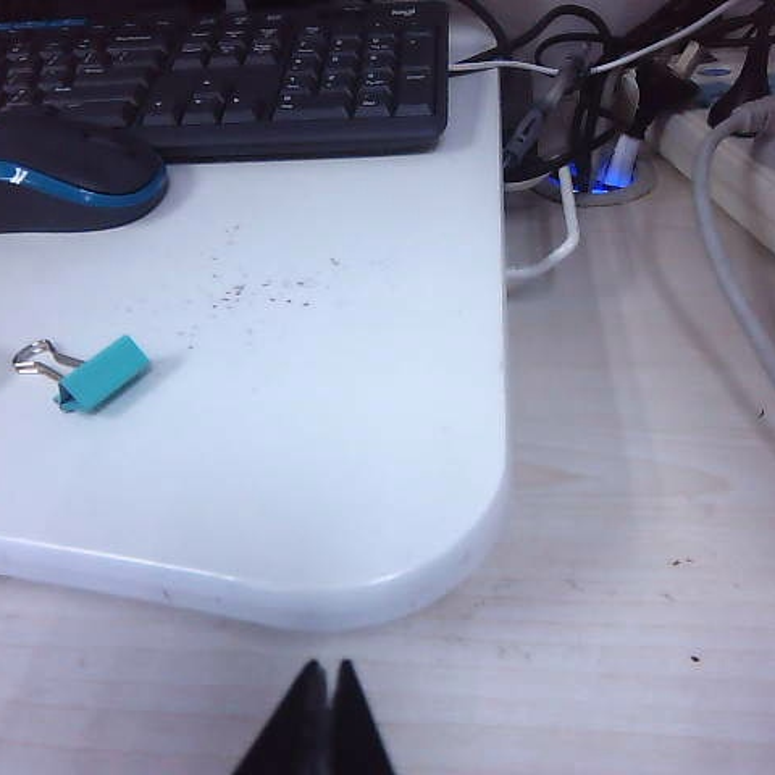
To reach the blue clip, the hand has to go left.
Projected onto the approach axis, the distance from the fingertips to the blue clip comes to 12.5 centimeters.
